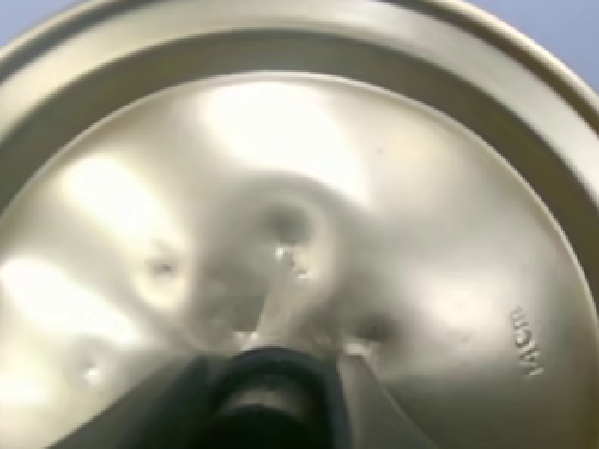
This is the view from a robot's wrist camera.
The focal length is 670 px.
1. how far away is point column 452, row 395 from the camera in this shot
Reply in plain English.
The range from the camera to point column 452, row 395 is 14.6 cm.
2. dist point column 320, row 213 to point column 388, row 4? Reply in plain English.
A straight line from point column 320, row 213 to point column 388, row 4 would be 4.9 cm long.
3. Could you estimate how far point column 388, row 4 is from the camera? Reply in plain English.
Along the camera's viewing axis, point column 388, row 4 is 14.7 cm out.
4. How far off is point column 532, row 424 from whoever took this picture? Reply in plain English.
Point column 532, row 424 has a depth from the camera of 14.6 cm.
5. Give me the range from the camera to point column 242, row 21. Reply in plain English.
Point column 242, row 21 is at a depth of 14.9 cm.
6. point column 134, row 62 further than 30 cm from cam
no
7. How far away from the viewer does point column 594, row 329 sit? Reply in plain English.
From where the picture was taken, point column 594, row 329 is about 14.9 cm away.
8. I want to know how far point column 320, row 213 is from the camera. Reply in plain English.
The estimated depth of point column 320, row 213 from the camera is 14.9 cm.
